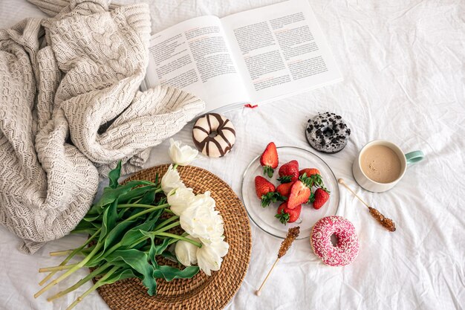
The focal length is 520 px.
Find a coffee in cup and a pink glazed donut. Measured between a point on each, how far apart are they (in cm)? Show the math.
Coffee in cup: at (382, 165), depth: about 91.0 cm
Pink glazed donut: at (342, 244), depth: about 86.5 cm
Difference in the image plane: about 15.2 cm
Depth difference = 91.0 - 86.5 = 4.5 cm
Total distance = sqrt(difference in the image plane^2 + depth difference^2) = sqrt(15.2^2 + 4.5^2) = 15.9 cm
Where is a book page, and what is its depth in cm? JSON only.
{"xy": [196, 62], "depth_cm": 100.6}
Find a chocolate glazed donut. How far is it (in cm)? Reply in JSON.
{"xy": [214, 134], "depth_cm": 96.2}
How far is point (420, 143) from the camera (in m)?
0.958
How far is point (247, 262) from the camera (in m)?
0.860
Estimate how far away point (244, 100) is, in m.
0.987
